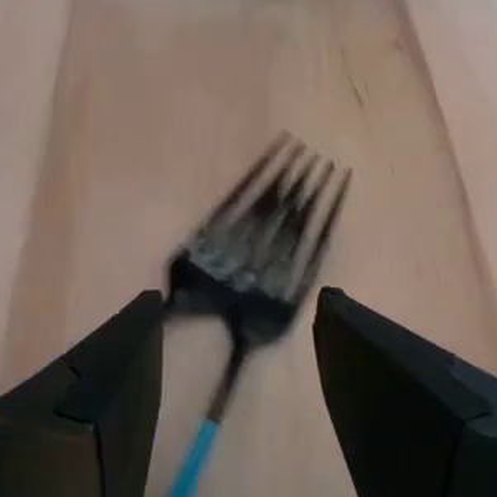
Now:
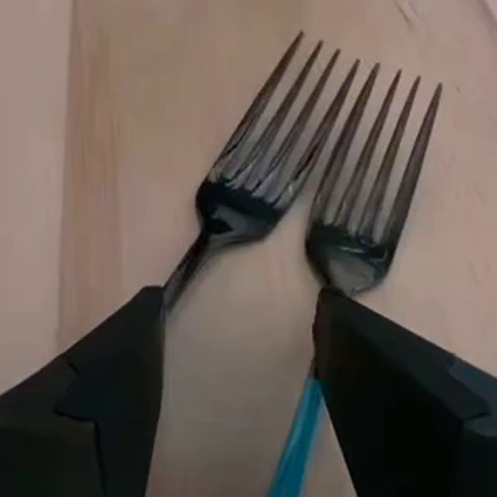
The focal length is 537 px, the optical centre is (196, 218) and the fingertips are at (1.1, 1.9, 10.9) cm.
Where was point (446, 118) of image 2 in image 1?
[367, 195]
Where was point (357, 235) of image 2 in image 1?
[275, 295]
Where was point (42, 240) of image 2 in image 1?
[1, 270]
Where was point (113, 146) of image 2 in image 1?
[76, 193]
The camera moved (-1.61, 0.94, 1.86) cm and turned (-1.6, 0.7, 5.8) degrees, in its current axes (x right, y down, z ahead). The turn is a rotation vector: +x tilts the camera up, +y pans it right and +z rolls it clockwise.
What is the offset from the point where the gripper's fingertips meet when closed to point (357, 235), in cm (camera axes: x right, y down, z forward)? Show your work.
Match in image 1: (275, 295)
Lens distortion: small
Corrected for the turn = (275, 295) rotated by (1.6, -0.7, -5.8) degrees = (275, 272)
Shift in x = 275 - 357 = -82 px
Pixels from centre = 275 - 196 = 79 px
Depth = (focal length × move right - pixels from centre × move ahead) / shift = (537 × (-1.61) - 79 × 1.86) / (-82) = (-864.57 - 146.94) / (-82) = -1011.51 / (-82) = 12.3 cm
Right of the camera = (x - centre x) × depth / focal length = (357 - 196) × 12.3 / 537 = 3.7 cm
Down from the camera = (y - centre y) × depth / focal length = (235 - 218) × 12.3 / 537 = 0.4 cm
Offset = (right, down, depth) - fingertips = (3.7, 0.4, 12.3) - (1.1, 1.9, 10.9) = (2.6, -1.5, 1.4) cm
Would the fingertips close on that exact spot? no
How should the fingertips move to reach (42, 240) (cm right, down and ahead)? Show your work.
Match in image 1: (1, 270)
Lens distortion: small
Corrected for the turn = (1, 270) rotated by (1.6, -0.7, -5.8) degrees = (0, 275)
Shift in x = 0 - 42 = -42 px
Pixels from centre = 0 - 196 = -196 px
Depth = (focal length × move right - pixels from centre × move ahead) / shift = (537 × (-1.61) - (-196) × 1.86) / (-42) = (-864.57 - (-364.56)) / (-42) = -500.01 / (-42) = 11.9 cm
Right of the camera = (x - centre x) × depth / focal length = (42 - 196) × 11.9 / 537 = -3.4 cm
Down from the camera = (y - centre y) × depth / focal length = (240 - 218) × 11.9 / 537 = 0.5 cm
Offset = (right, down, depth) - fingertips = (-3.4, 0.5, 11.9) - (1.1, 1.9, 10.9) = (-4.5, -1.4, 1.0) cm
Would the fingertips close on that exact spot? maybe
